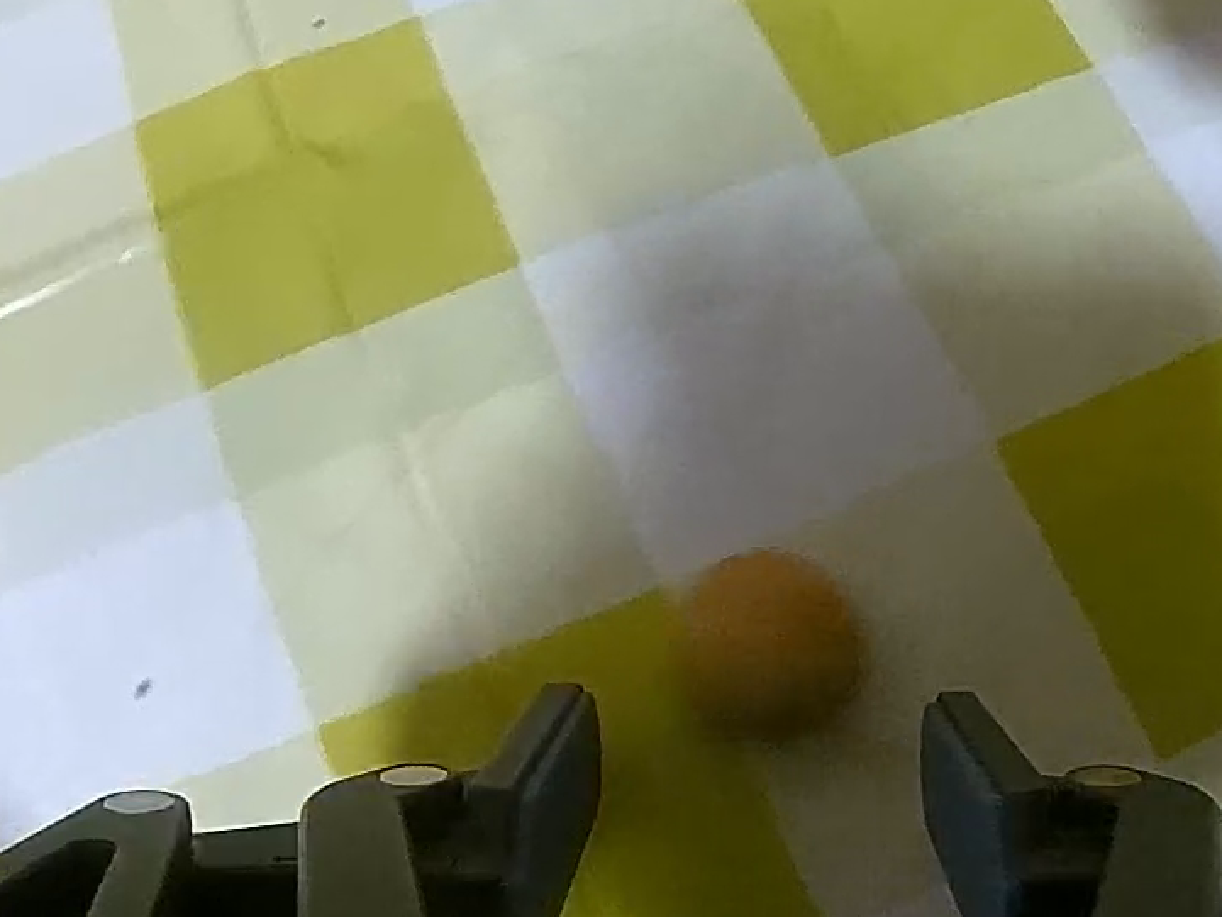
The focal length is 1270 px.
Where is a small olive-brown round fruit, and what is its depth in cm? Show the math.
Location: (766, 626)
Opposite edges: (751, 552), (790, 735)
Apparent size = √((790 − 751)² + (735 − 552)²) = 187 px
Actual size ≈ 2.7 cm
Depth = focal length × actual size ÷ apparent size = 1270 × 2.7 ÷ 187 = 18.3 cm
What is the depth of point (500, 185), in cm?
20.5
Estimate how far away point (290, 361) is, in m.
0.19
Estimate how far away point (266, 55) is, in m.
0.21
